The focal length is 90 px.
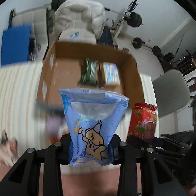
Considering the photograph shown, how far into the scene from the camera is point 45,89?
0.248 meters

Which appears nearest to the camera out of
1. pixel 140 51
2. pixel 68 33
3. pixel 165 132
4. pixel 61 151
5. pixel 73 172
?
pixel 61 151

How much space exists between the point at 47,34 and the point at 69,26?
34.3 centimetres

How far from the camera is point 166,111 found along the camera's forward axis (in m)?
0.744

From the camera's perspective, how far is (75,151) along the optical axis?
76 mm

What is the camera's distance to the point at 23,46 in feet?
1.551

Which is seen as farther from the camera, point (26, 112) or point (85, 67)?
point (85, 67)

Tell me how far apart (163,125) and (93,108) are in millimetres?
1854

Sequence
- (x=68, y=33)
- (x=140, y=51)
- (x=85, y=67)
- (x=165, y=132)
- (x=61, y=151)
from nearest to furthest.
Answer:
1. (x=61, y=151)
2. (x=85, y=67)
3. (x=68, y=33)
4. (x=165, y=132)
5. (x=140, y=51)

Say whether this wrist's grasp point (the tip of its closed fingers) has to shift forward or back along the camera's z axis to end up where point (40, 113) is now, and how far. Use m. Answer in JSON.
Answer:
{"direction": "forward", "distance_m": 0.140}

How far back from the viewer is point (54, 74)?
31.6cm

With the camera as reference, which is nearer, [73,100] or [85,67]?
[73,100]

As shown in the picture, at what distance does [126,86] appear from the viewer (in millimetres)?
390

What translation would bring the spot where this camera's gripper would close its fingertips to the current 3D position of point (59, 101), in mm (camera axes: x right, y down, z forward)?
(-118, -30, 172)

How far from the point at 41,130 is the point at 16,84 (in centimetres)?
21.8

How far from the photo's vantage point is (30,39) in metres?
0.557

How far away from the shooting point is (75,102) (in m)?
0.074

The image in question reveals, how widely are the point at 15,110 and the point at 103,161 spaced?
34.1cm

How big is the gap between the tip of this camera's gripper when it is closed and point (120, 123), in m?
0.253

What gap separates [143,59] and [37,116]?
2.069 meters

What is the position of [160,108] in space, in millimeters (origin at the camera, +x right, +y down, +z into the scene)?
(656, 97, 812)

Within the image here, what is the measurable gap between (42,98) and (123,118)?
11.94 inches

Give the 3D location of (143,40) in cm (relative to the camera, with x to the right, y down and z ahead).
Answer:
(118.2, -143.2, 181.1)

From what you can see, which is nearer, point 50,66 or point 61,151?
point 61,151

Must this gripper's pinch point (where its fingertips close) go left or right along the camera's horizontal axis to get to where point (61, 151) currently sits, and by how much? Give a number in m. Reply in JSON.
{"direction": "left", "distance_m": 0.018}

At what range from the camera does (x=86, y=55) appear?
0.351m

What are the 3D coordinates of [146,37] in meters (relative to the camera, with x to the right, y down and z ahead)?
(1.214, -1.473, 1.700)
